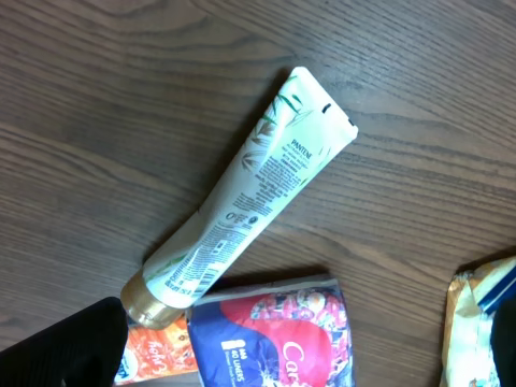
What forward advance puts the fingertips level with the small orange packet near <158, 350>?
roughly 12.6 cm
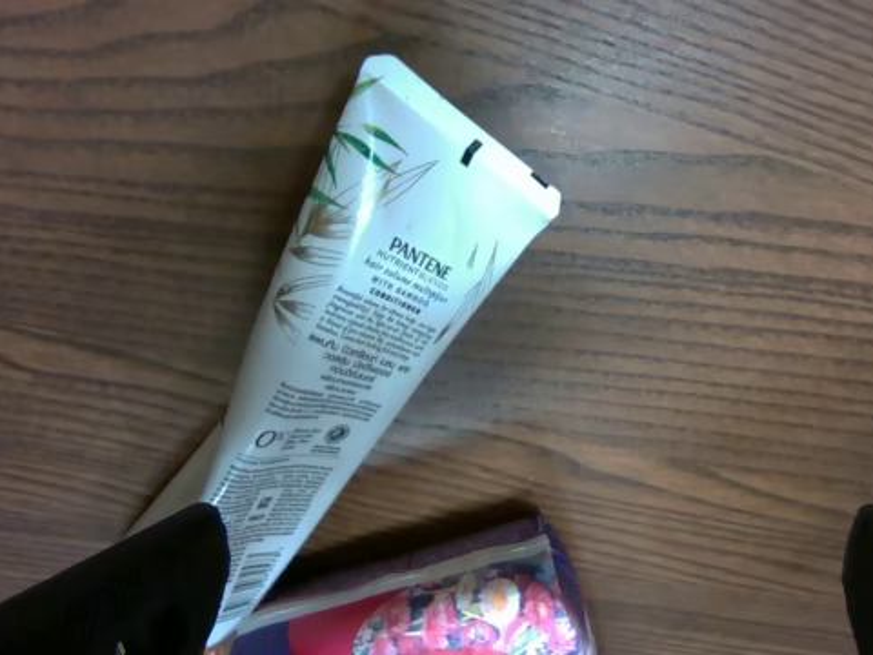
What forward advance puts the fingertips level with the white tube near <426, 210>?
roughly 9.3 cm
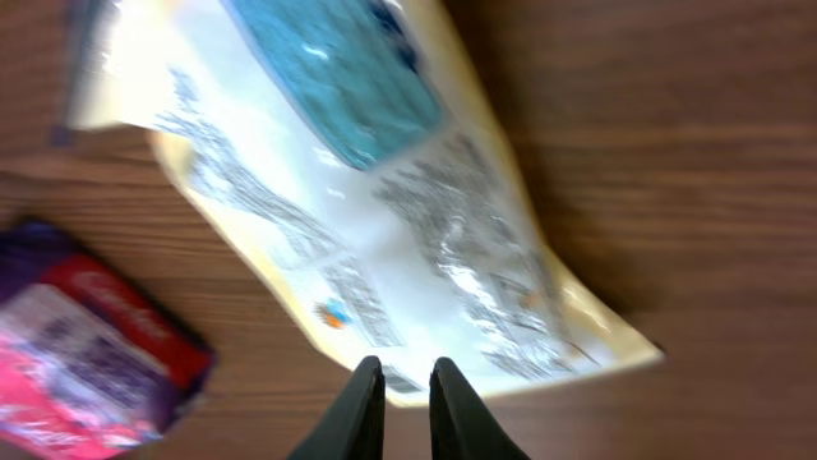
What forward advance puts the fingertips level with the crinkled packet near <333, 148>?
roughly 4.9 cm
